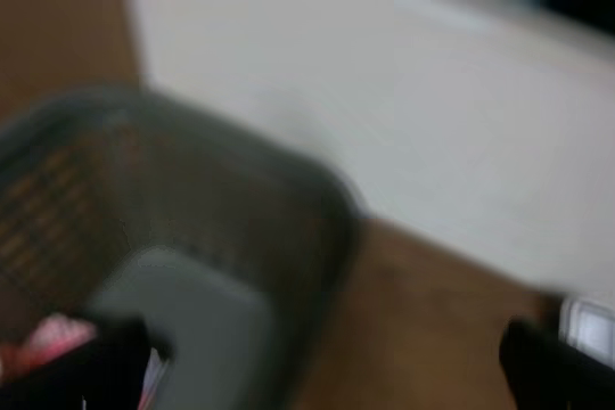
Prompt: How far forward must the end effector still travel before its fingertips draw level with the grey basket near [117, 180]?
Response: About 13.0in.

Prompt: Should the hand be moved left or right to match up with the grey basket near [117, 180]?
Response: Looks like left.

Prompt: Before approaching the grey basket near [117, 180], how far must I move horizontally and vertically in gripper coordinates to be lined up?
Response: It's 9.5in to the left and 3.6in down.

